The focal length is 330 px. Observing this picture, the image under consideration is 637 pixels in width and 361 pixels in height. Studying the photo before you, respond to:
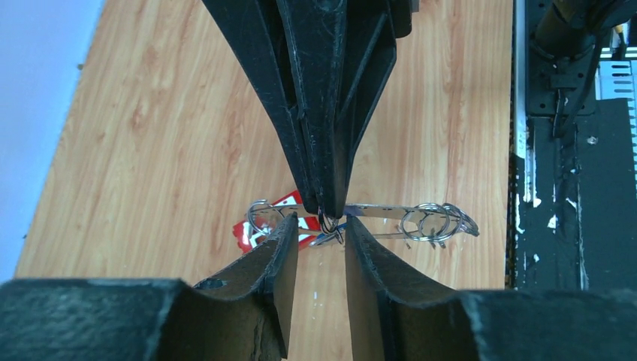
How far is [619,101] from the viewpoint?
37.1cm

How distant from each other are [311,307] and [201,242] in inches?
7.03

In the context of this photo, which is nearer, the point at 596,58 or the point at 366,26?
the point at 366,26

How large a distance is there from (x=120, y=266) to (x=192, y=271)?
12.1 centimetres

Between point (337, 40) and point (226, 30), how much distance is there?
35mm

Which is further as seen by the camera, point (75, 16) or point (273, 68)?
point (75, 16)

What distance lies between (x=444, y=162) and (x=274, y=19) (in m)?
0.347

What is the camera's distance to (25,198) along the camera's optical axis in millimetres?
535

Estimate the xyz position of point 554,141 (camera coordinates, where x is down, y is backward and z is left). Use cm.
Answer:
(-4.9, -38.0, -27.2)

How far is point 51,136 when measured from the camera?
561 mm

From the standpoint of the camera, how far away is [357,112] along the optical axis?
0.454 ft

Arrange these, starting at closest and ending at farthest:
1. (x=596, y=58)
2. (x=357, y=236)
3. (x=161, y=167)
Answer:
(x=357, y=236) → (x=596, y=58) → (x=161, y=167)

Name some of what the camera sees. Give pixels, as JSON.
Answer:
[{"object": "keyring", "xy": [390, 213]}, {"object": "blue-headed key", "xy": [336, 227]}]

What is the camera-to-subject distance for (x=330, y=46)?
0.094 metres

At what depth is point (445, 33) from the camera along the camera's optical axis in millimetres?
443

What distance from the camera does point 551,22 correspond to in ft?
1.189

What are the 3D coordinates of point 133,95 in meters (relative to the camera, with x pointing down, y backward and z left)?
(-0.150, -0.546, 0.323)

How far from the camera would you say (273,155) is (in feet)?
1.505
